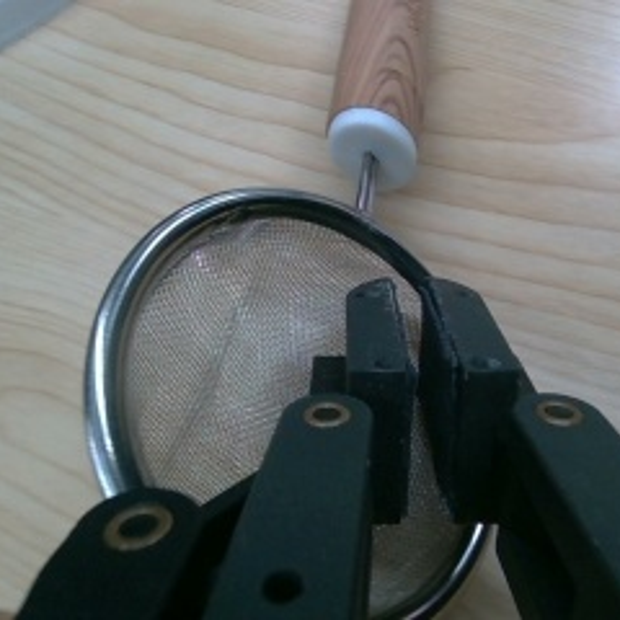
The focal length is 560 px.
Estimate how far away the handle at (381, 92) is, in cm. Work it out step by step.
Physical span ≈ 2.0 cm
Opposite edges: (333, 89), (421, 95)
Span in pixels = √((421 − 333)² + (95 − 89)²) = 88 px
Depth = focal length × physical span / span in pixels = 560 × 2.0 / 88 = 12.7 cm
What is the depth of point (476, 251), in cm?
12.7
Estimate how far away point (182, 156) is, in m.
0.146
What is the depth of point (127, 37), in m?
0.170
